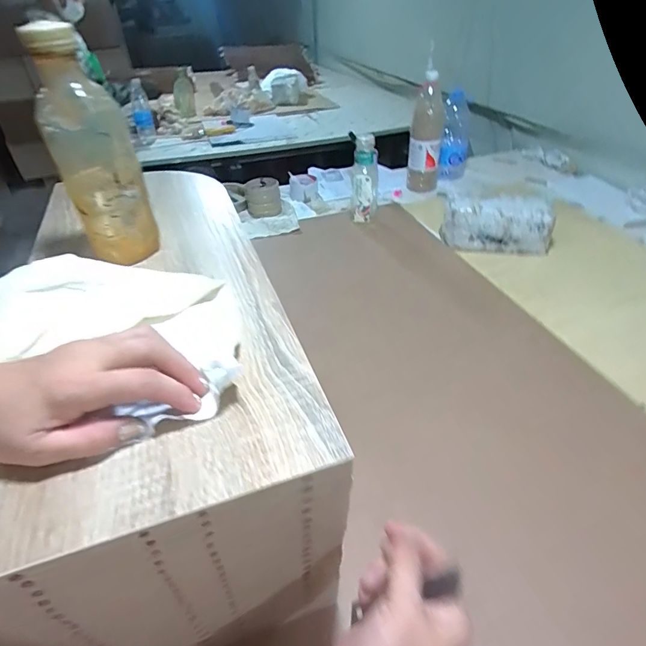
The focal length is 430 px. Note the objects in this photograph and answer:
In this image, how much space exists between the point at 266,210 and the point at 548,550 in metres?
0.983

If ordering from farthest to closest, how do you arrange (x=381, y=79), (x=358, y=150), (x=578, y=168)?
(x=381, y=79) → (x=578, y=168) → (x=358, y=150)

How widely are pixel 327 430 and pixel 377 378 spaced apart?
0.436 meters

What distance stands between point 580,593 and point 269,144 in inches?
68.60

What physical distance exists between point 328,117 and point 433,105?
3.348 feet

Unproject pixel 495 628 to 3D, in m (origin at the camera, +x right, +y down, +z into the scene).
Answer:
(0.190, 0.336, 0.470)

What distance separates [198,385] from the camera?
302 mm

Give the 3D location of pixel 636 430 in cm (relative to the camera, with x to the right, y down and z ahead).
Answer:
(37.1, 12.7, 50.6)

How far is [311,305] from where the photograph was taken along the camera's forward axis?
97.6 cm

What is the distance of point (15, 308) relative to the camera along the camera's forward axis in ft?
1.169

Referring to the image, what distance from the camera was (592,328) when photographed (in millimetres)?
778

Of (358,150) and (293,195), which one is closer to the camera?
(358,150)

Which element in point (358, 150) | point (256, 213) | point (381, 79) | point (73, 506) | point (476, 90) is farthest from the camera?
point (381, 79)

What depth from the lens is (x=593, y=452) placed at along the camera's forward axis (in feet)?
1.706

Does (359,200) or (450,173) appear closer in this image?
(359,200)

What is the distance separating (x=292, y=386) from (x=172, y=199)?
399 mm

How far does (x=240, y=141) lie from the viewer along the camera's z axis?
1.770 m

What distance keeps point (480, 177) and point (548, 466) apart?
1.172 metres

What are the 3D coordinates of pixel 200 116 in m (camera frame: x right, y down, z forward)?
(-0.589, -0.991, 2.059)

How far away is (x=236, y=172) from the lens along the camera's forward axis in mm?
1820

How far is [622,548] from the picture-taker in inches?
18.62

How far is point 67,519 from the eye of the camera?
24.1cm

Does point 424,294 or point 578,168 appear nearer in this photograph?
point 424,294
